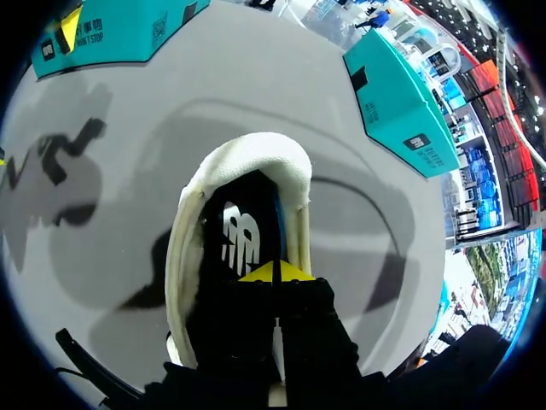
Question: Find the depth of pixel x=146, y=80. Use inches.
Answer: 6.0 inches

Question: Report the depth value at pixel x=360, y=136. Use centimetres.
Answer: 29.8 centimetres

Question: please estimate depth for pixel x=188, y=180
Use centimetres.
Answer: 16.1 centimetres

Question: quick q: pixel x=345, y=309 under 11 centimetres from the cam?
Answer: no

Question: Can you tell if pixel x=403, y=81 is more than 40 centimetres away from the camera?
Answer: no

